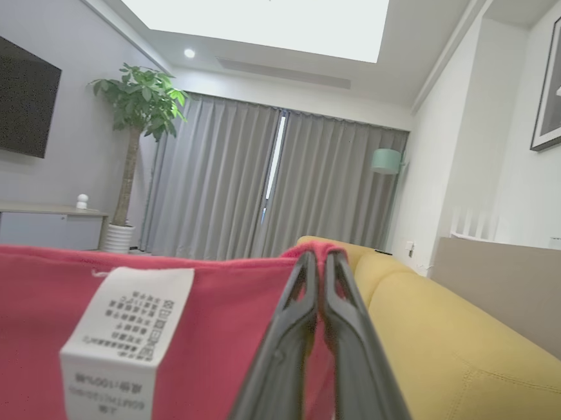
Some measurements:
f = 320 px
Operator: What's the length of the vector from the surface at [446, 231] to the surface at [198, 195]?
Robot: 2.96m
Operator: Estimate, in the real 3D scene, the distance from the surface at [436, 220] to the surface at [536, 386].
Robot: 1.36m
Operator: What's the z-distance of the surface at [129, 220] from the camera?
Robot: 3.68m
